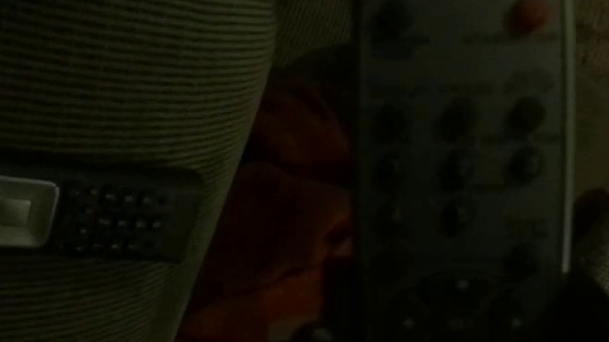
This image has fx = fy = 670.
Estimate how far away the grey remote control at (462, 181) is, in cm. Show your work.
Real span ≈ 4.6 cm
Opposite edges: (357, 181), (570, 181)
Apparent span = 570 − 357 = 213 px
Distance from the camera = focal length × real span ÷ apparent span = 670 × 4.6 ÷ 213 = 14.5 cm
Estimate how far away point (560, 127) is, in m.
0.143
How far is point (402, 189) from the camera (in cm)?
14.5
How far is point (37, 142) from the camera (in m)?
0.314
